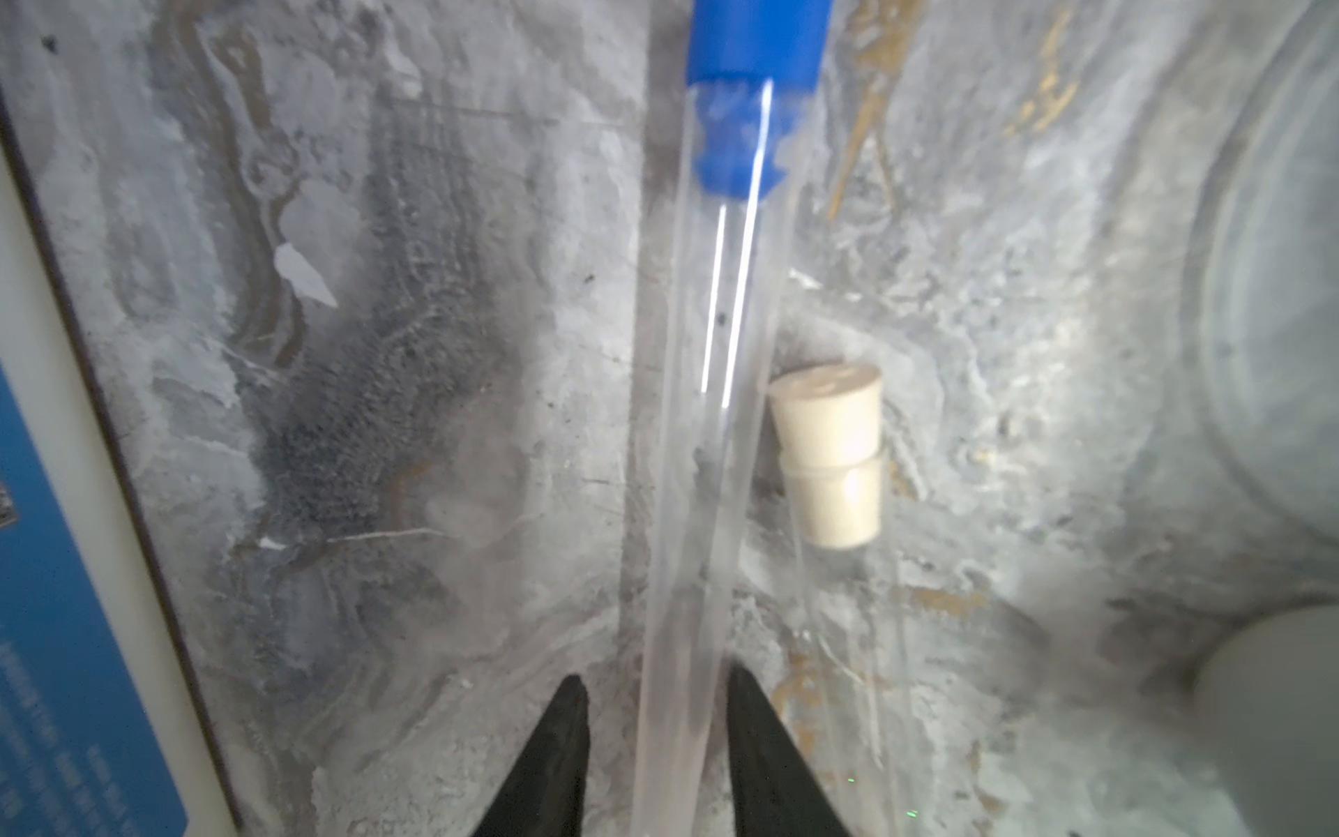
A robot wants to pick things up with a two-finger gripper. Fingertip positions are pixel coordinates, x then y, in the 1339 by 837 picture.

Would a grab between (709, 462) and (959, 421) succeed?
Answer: Yes

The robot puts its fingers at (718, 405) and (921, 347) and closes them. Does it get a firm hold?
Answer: Yes

